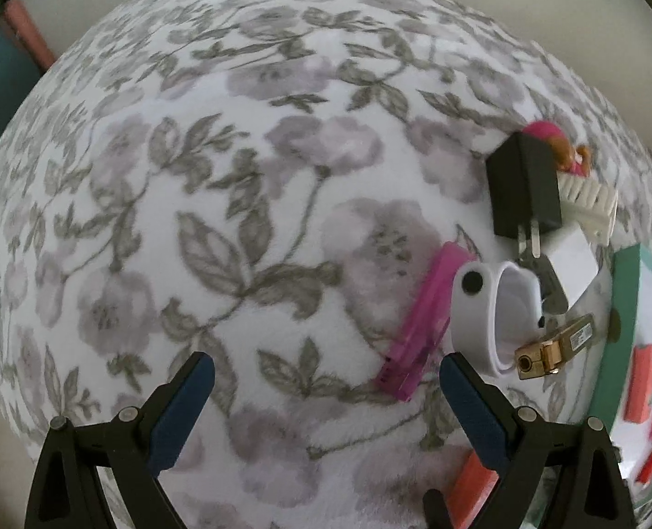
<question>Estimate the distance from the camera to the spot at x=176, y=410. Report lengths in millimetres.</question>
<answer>about 72 millimetres</answer>
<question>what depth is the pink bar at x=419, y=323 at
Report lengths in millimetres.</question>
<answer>about 123 millimetres</answer>
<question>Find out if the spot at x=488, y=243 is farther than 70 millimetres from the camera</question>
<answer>yes</answer>
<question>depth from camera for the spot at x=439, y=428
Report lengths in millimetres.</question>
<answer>about 118 millimetres</answer>
